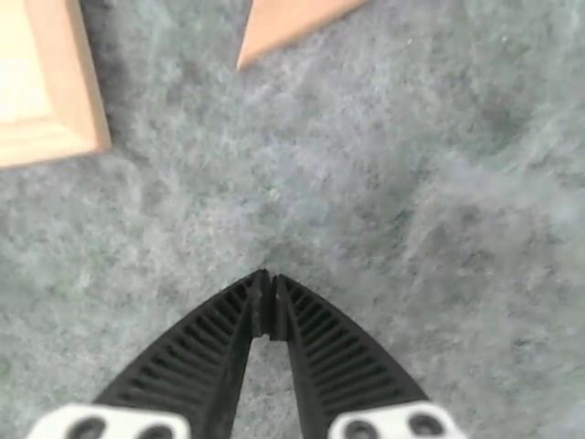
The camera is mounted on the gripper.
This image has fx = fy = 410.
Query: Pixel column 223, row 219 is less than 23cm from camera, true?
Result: Yes
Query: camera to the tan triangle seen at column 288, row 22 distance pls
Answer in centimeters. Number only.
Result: 11.1
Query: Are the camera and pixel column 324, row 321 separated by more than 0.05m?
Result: Yes
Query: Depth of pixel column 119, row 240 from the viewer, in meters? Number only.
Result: 0.120
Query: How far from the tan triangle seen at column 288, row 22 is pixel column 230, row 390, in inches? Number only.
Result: 3.7
